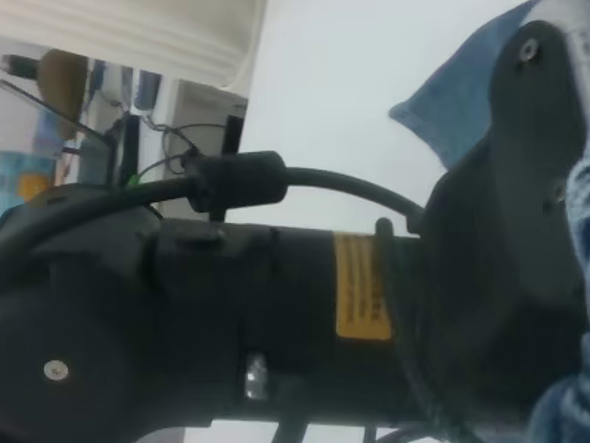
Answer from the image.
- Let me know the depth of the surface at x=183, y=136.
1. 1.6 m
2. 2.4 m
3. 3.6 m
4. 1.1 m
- 1. 1.6 m
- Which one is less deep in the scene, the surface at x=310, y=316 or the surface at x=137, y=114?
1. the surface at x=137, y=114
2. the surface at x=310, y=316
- 2. the surface at x=310, y=316
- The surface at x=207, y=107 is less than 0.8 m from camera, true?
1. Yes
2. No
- 2. No
